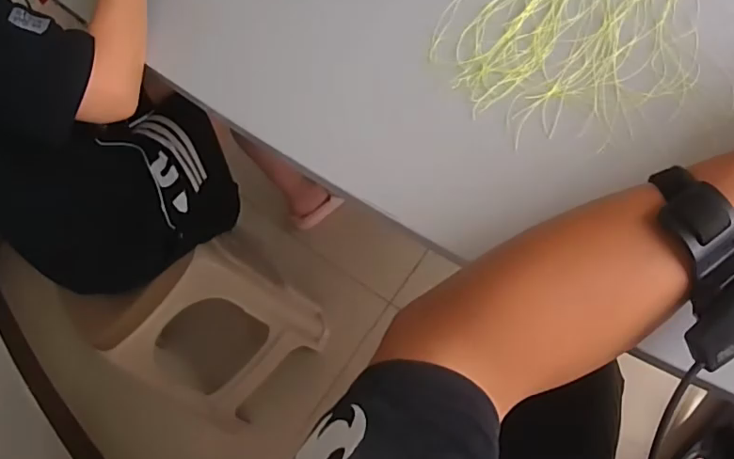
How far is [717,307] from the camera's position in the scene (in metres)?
0.245

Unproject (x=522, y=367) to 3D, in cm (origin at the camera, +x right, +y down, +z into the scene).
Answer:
(7.2, 6.7, 26.5)

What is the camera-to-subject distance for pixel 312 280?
49.06 inches

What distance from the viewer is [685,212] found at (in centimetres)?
25.1

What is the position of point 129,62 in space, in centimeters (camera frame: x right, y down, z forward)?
(-24.6, -15.2, 52.7)

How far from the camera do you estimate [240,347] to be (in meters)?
1.185

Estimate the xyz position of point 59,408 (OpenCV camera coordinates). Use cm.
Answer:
(-93.3, 52.6, 146.6)

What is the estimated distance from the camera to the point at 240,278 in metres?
1.038

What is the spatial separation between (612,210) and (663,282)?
0.045m

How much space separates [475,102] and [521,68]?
0.146ft

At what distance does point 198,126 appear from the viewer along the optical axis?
0.849 metres

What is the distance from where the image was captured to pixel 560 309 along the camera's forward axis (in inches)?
10.03

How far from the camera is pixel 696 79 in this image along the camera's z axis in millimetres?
354

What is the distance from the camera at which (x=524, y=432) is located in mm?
399

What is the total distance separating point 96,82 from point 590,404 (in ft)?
1.709
